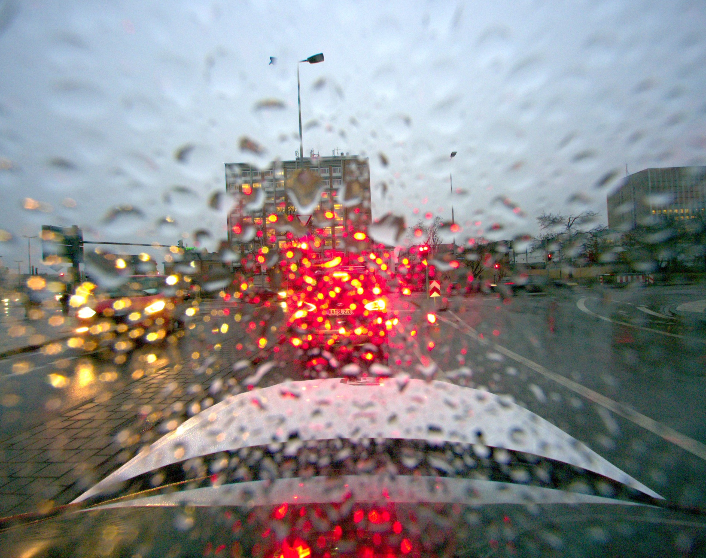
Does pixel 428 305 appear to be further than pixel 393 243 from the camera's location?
No

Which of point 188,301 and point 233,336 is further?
point 188,301

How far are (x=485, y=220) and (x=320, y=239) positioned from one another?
25.0ft

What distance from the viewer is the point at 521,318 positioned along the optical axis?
919cm

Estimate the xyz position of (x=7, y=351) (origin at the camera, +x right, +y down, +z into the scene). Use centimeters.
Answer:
(-916, 192, 690)

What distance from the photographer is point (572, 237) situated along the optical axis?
40924 mm

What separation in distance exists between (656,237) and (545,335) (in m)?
64.0

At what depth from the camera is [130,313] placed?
287 inches

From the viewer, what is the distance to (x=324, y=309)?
189 inches

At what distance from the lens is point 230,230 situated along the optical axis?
77964 millimetres

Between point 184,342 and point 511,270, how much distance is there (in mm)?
59035

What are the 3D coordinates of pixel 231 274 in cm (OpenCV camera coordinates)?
(-3165, -73, 6608)

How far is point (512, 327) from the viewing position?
7.66 meters

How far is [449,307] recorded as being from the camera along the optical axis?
40.1ft

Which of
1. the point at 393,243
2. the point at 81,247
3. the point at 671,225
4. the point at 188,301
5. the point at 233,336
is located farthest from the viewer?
the point at 671,225

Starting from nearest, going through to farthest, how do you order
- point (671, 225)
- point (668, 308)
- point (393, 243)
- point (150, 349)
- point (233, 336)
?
1. point (233, 336)
2. point (150, 349)
3. point (668, 308)
4. point (393, 243)
5. point (671, 225)

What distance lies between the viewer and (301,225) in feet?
41.7

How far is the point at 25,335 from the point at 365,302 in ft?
47.0

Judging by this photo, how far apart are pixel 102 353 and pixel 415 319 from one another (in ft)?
35.9

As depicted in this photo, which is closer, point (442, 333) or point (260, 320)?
point (260, 320)

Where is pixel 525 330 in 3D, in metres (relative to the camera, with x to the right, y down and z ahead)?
(4.66, 1.45, 7.34)

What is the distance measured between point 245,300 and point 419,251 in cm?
1923

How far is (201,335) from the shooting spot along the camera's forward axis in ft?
26.5
